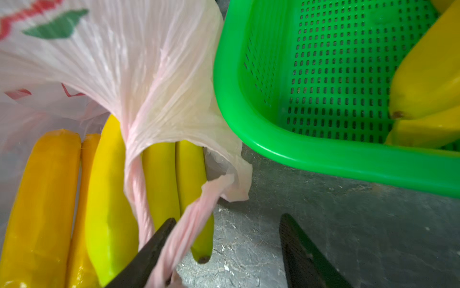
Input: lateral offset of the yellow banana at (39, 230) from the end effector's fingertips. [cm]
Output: 13.6 centimeters to the left
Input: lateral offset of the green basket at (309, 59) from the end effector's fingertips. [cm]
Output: 9.8 centimeters to the right
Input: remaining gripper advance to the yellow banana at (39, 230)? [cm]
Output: 1.3 centimeters
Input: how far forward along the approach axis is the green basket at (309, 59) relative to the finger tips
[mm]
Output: 151 millimeters
